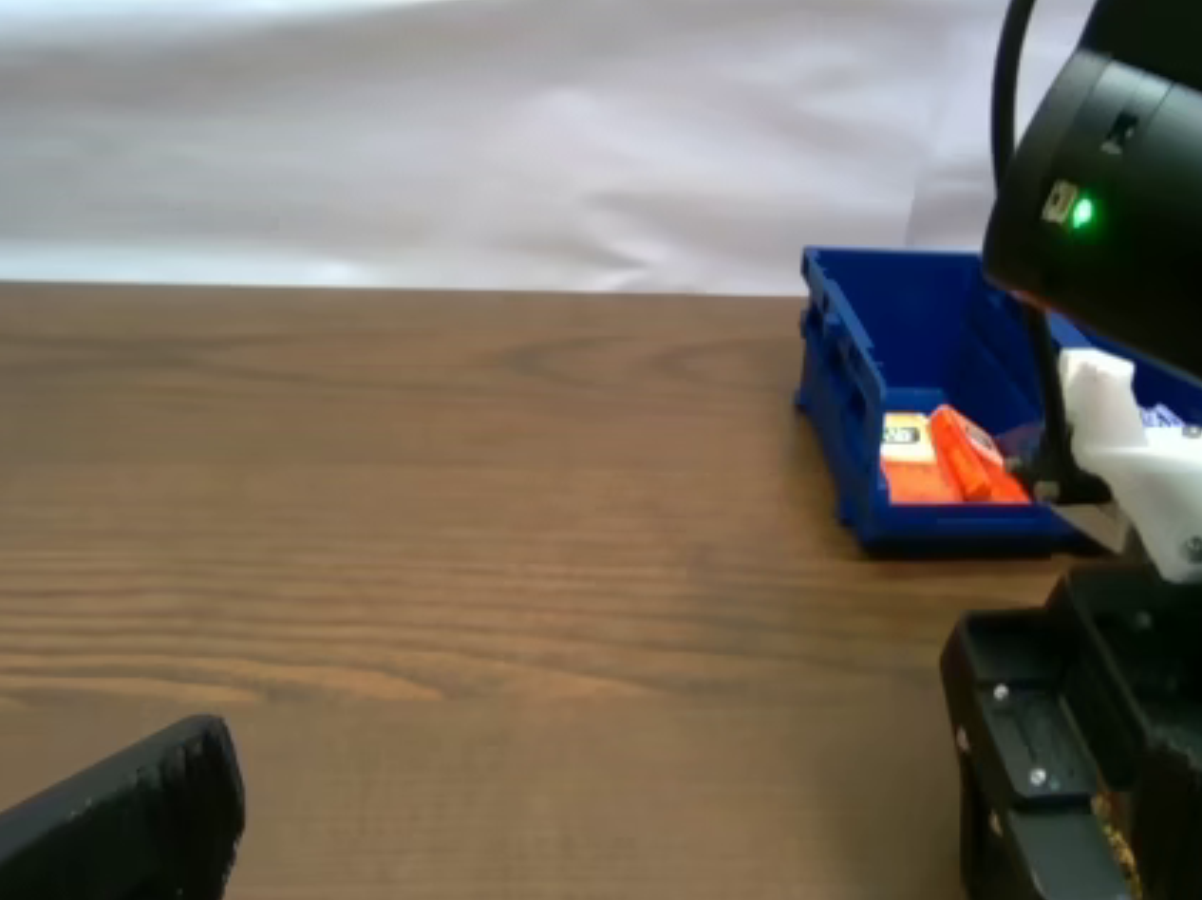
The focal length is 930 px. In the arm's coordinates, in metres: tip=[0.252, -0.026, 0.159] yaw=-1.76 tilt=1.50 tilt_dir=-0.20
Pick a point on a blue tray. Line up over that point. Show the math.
Blue tray: at (873, 414)
Where the gripper would land: below the image
Gap right in the image ~ 0.073 m
Gap up in the image ~ 0.267 m
Image right, in the arm's axes = (cos(yaw), sin(yaw)) = (cos(-1.76), sin(-1.76)) = (-0.188, -0.982)
Image up, in the arm's axes = (-sin(yaw), cos(yaw)) = (0.982, -0.188)
Move = gap right * image right + gap up * image up = 0.073 * (-0.188, -0.982) + 0.267 * (0.982, -0.188) = (0.248, -0.122) m
Target = tip + move = (0.252, -0.026) + (0.248, -0.122) = (0.500, -0.148) m
Length of the move = sqrt(0.248**2 + (-0.122)**2) = 0.276 m
Lined up before moving (within 0.02 m)? 0.276 >= 0.02, so no
